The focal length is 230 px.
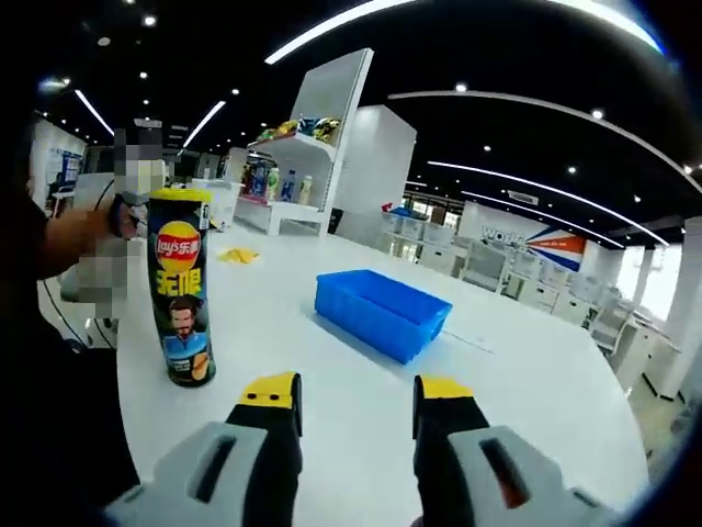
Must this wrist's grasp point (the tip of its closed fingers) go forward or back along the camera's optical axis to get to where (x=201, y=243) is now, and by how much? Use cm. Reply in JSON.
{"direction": "forward", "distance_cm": 3.9}

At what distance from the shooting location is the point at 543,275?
176.8 cm

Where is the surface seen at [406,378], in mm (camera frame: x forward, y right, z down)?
(308, 64, 169)

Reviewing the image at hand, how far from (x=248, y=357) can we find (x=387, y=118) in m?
3.47

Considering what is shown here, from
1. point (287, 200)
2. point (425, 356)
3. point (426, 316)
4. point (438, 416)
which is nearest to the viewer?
point (438, 416)

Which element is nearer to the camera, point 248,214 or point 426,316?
point 426,316

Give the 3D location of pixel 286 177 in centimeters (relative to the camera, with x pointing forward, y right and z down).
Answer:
(142.2, -51.0, -58.2)

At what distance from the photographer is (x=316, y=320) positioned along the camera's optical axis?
423 mm

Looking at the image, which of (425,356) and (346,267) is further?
(346,267)

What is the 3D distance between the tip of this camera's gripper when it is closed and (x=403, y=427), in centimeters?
16.2

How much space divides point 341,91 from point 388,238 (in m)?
1.96

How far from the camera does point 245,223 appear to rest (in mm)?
1257

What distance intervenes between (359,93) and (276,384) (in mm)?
1571

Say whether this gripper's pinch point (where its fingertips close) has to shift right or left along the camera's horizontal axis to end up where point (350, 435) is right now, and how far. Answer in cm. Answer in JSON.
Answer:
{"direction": "left", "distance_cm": 2.4}

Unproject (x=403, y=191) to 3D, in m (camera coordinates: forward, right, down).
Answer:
(3.734, 0.681, -1.219)

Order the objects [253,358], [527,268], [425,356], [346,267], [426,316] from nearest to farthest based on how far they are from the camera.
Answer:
1. [253,358]
2. [425,356]
3. [426,316]
4. [346,267]
5. [527,268]

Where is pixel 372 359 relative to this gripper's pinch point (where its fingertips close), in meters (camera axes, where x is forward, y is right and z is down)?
(0.212, 0.004, 0.094)

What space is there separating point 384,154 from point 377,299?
3.06 metres

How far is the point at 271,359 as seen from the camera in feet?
0.93

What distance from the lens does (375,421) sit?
22.0 cm

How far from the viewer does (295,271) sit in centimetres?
65.4

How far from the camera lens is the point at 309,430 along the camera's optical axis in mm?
188

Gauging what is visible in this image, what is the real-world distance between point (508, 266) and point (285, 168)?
6.962ft

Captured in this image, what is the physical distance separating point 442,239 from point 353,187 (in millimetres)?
1346

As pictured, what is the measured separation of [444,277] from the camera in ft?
3.36

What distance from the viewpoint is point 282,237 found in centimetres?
107.8

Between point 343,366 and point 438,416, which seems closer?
point 438,416
